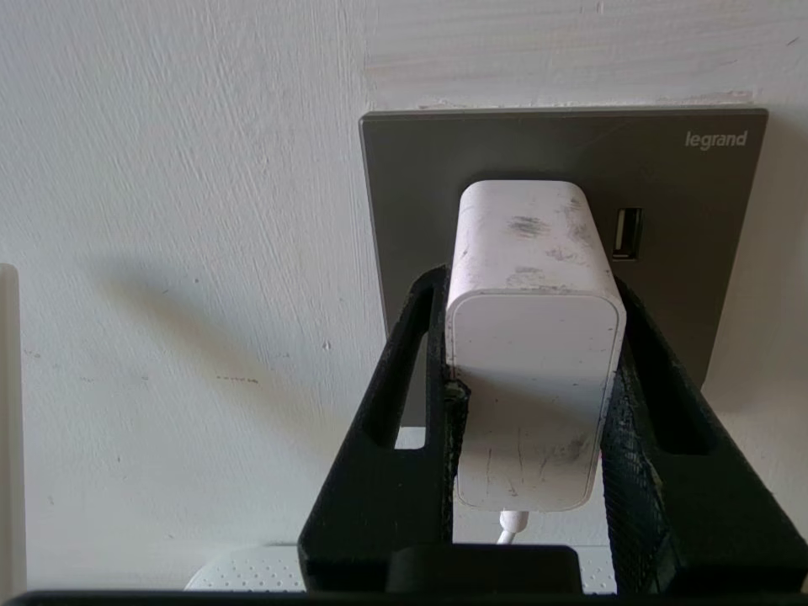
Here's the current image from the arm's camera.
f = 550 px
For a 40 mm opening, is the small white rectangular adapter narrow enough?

Yes.

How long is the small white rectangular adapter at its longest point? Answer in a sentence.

The longest visible dimension of the small white rectangular adapter is 65 mm.

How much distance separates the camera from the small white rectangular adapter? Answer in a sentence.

From the viewpoint of this photo, the small white rectangular adapter is 84 mm away.

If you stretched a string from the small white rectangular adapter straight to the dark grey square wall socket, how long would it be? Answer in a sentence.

The direct distance between the small white rectangular adapter and the dark grey square wall socket works out to 53 mm.

